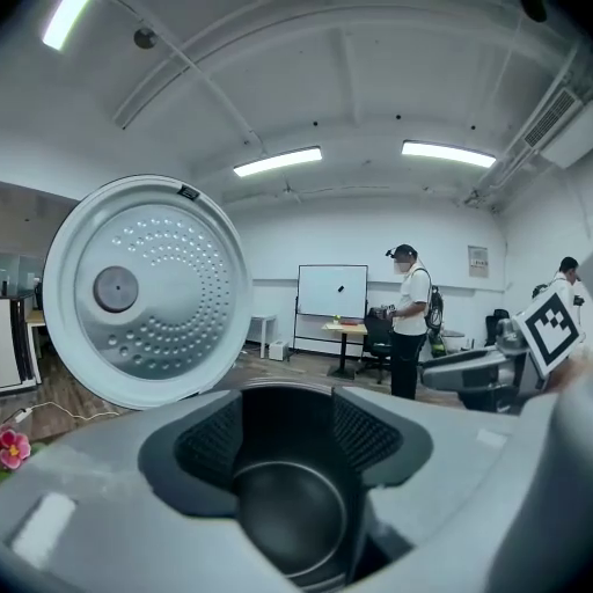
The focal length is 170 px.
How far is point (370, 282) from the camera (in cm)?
283.4
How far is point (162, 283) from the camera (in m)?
0.170
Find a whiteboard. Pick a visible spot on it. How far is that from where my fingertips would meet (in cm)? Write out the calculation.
Where the fingertips would meet: pixel (298, 383), depth ≈ 11.0 cm
Whiteboard: pixel (320, 283), depth ≈ 296.8 cm
Ahead = object depth - fingertip depth = 296.8 - 11.0 = 285.8 cm
Right of the fingertips ≈ 57.1 cm
Down from the fingertips ≈ -39.4 cm
Straight-line distance = sqrt(ahead^2 + right^2 + down^2) = sqrt(285.8^2 + 57.1^2 + (-39.4)^2) = 294.1 cm
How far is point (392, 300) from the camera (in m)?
2.725
